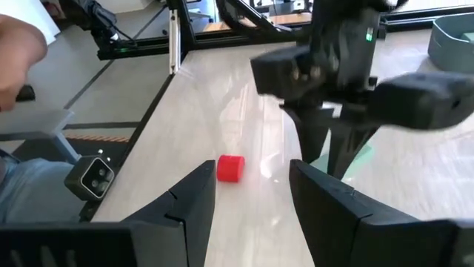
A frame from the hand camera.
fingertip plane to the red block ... 17.9 centimeters.
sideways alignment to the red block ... Left by 1.6 centimeters.
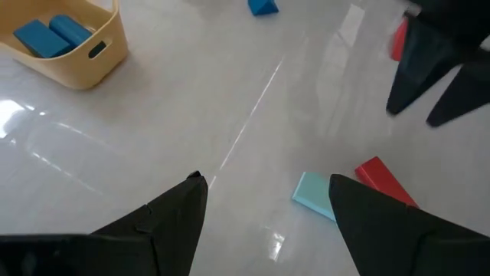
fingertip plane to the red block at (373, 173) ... 11.9 centimeters.
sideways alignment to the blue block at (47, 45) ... Left by 22.4 centimeters.
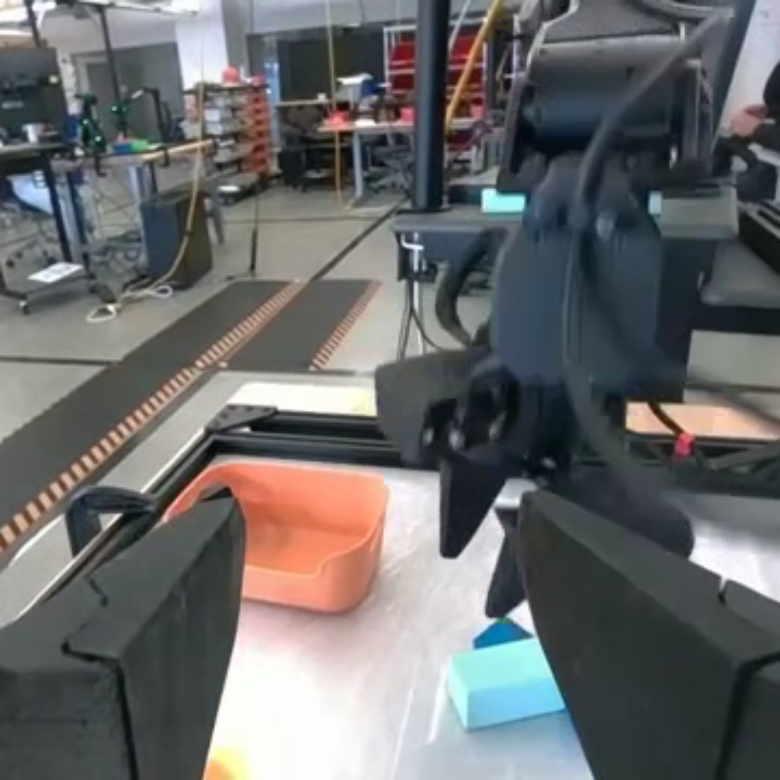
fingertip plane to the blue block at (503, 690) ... 21.2 centimeters.
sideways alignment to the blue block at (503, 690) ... Right by 9.1 centimeters.
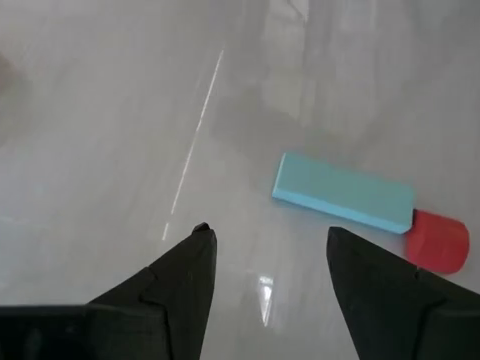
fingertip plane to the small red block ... 7.9 centimeters.
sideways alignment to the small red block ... Right by 10.9 centimeters.
